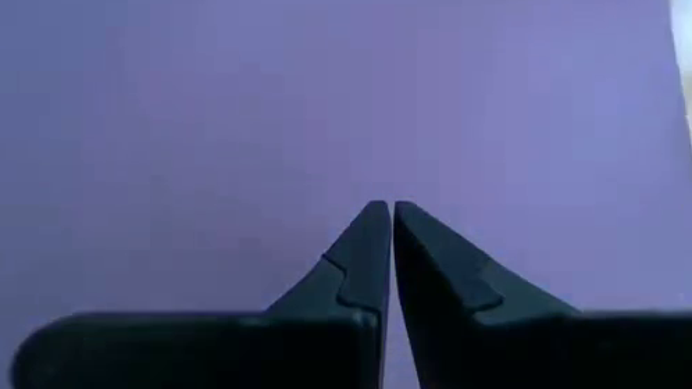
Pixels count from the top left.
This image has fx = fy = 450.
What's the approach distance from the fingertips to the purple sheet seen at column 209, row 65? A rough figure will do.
Roughly 4 centimeters.

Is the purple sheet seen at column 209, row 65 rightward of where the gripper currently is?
No.

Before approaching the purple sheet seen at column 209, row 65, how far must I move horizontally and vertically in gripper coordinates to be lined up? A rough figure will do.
Left: 5 centimeters / up: 3 centimeters.

